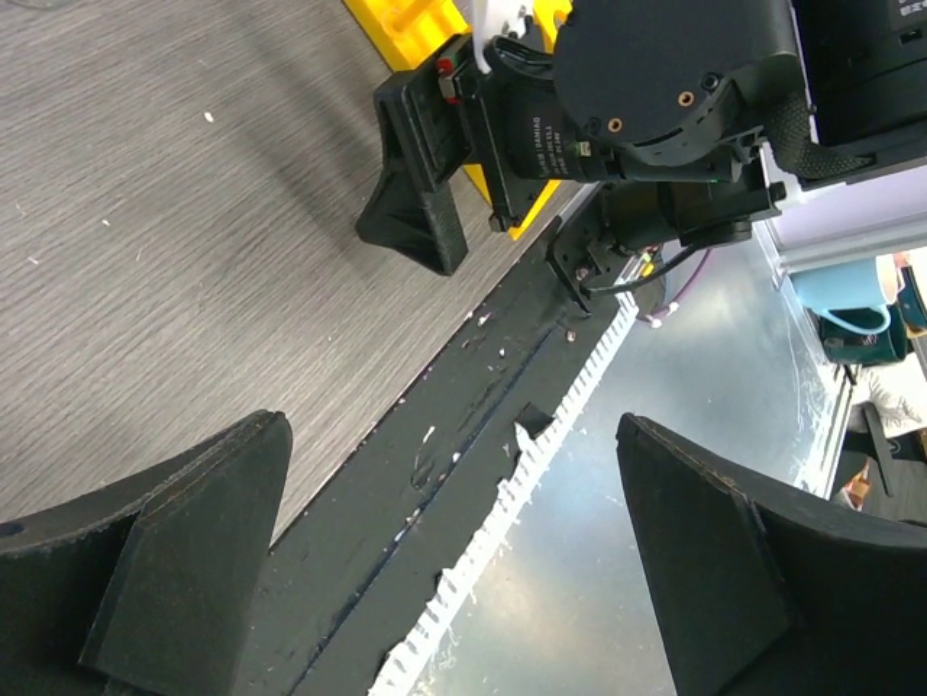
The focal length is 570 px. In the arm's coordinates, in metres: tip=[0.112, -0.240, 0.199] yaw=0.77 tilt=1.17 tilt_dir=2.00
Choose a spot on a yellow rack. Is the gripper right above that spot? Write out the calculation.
Yellow rack: pixel (407, 29)
Spot straight below the gripper: (228, 436)
Offset right in the image ≈ 0.087 m
Offset up in the image ≈ 0.265 m
Image right, in the arm's axes = (cos(yaw), sin(yaw)) = (cos(0.77), sin(0.77)) = (0.718, 0.696)
Image up, in the arm's axes = (-sin(yaw), cos(yaw)) = (-0.696, 0.718)
Move = offset right × image right + offset up × image up = 0.087 × (0.718, 0.696) + 0.265 × (-0.696, 0.718) = (-0.122, 0.251) m
New position = tip + move = (0.112, -0.240) + (-0.122, 0.251) = (-0.010, 0.011) m
Length of the move = √((-0.122)² + 0.251²) = 0.279 m
Lined up (within 0.02 m)? 0.279 ≥ 0.02, so no
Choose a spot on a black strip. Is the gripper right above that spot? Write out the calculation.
Black strip: pixel (342, 590)
Spot straight below the gripper: (228, 436)
Offset right in the image ≈ 0.069 m
Offset up in the image ≈ -0.086 m
Image right, in the arm's axes = (cos(yaw), sin(yaw)) = (cos(0.77), sin(0.77)) = (0.718, 0.696)
Image up, in the arm's axes = (-sin(yaw), cos(yaw)) = (-0.696, 0.718)
Move = offset right × image right + offset up × image up = 0.069 × (0.718, 0.696) + (-0.086) × (-0.696, 0.718) = (0.109, -0.014) m
New position = tip + move = (0.112, -0.240) + (0.109, -0.014) = (0.221, -0.254) m
Length of the move = √(0.109² + (-0.014)²) = 0.110 m
Lined up (within 0.02 m)? 0.110 ≥ 0.02, so no
